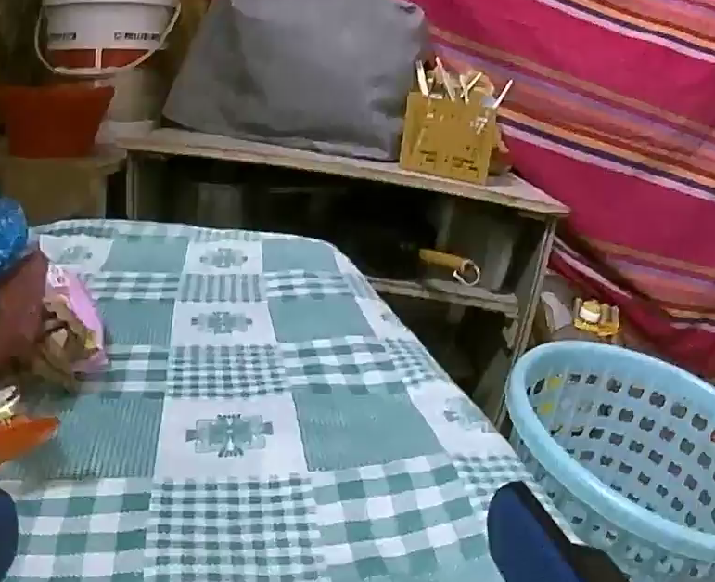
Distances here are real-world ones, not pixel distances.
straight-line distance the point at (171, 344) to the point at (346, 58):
71 centimeters
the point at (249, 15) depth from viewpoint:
93 centimeters
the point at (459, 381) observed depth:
122 centimeters
